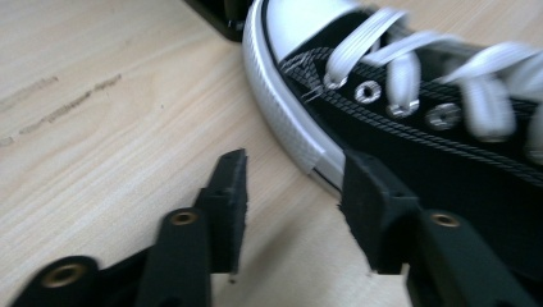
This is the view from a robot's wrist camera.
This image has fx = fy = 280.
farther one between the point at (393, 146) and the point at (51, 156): The point at (51, 156).
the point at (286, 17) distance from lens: 14 cm.
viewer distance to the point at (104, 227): 14 cm.
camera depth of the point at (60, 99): 16 cm.
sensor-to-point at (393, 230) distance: 7 cm.
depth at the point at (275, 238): 14 cm.
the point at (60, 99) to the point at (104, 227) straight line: 9 cm.
